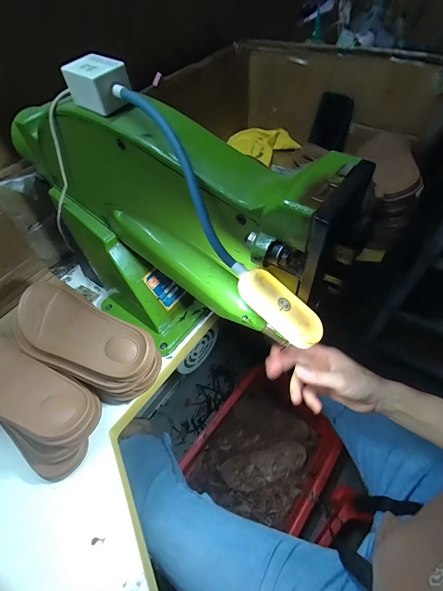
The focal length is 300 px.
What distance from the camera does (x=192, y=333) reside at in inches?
21.29

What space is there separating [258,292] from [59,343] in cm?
35.8

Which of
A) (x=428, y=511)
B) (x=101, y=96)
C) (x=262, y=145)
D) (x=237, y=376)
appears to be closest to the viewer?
(x=101, y=96)

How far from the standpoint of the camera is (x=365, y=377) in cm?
37.5

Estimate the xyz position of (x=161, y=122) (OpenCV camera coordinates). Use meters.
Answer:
(-0.049, -0.141, 0.239)

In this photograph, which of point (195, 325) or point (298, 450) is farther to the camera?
point (298, 450)

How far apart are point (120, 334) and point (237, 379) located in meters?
1.017

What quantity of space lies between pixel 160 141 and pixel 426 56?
68.2cm

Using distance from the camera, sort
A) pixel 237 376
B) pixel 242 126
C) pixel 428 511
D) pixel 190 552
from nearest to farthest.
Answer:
pixel 428 511
pixel 190 552
pixel 242 126
pixel 237 376

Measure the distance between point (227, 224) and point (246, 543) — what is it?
19.30 inches

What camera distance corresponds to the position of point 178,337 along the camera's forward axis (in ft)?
1.744

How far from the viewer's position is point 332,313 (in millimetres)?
1003

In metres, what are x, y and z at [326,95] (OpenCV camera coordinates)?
(0.268, -0.513, 0.765)

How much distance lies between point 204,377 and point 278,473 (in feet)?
1.564

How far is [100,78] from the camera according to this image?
0.248 meters

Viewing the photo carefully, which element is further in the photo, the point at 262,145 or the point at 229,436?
the point at 229,436

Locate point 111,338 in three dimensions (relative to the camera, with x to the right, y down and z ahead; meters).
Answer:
(-0.162, 0.064, 0.428)

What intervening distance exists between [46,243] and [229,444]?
866mm

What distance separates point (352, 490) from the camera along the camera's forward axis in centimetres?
102.8

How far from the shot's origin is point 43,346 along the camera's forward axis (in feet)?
1.491

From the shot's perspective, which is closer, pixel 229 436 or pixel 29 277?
pixel 29 277

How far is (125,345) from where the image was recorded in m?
0.422

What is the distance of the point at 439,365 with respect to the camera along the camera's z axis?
98.0cm
